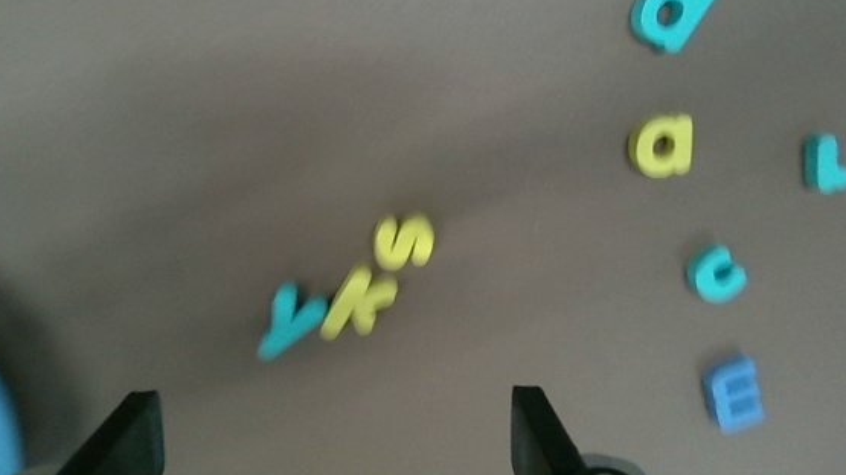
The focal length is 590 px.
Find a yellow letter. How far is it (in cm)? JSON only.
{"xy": [662, 143], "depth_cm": 25.8}
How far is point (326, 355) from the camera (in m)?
0.27
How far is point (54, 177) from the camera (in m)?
0.24
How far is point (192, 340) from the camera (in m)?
0.27
